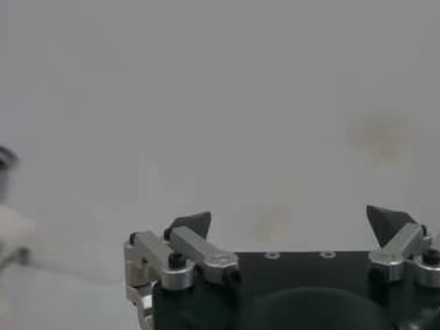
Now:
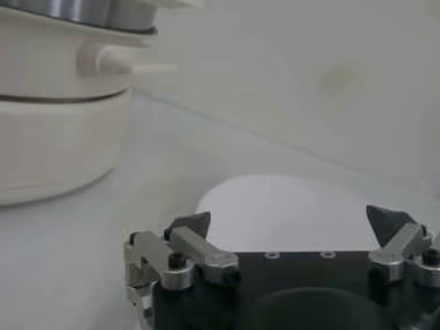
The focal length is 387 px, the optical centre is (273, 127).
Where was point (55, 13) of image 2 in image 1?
out of view
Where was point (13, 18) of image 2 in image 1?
out of view
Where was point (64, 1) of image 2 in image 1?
out of view
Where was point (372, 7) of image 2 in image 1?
[288, 144]
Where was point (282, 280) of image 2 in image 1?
on the gripper
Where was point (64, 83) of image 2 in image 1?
out of view
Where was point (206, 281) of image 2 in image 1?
on the gripper
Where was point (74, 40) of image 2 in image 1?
out of view
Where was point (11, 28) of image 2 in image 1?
out of view
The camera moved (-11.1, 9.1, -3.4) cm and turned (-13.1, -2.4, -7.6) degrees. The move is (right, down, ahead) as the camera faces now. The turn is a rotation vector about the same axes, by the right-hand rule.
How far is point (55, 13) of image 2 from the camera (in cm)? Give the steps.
In image 1: out of view, so can't triangulate
Estimated depth ≈ 24.8 cm
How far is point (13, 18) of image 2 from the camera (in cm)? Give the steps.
In image 1: out of view, so can't triangulate
Estimated depth ≈ 23.1 cm
